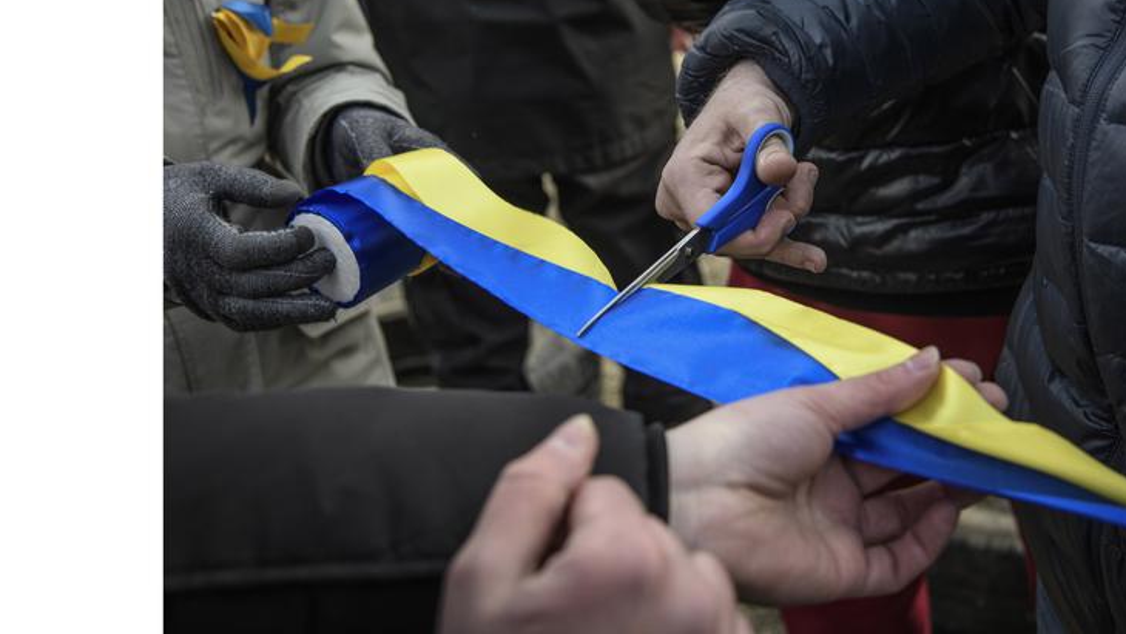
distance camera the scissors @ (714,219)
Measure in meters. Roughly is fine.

About 1.18 m from the camera.

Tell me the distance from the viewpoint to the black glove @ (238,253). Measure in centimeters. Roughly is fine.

Its depth is about 123 cm.

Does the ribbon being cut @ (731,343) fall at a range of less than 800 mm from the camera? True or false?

False.

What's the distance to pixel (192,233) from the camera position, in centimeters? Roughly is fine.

Looks like 126 cm.

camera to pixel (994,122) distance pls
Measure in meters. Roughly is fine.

1.47 m.

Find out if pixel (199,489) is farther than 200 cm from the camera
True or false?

False.

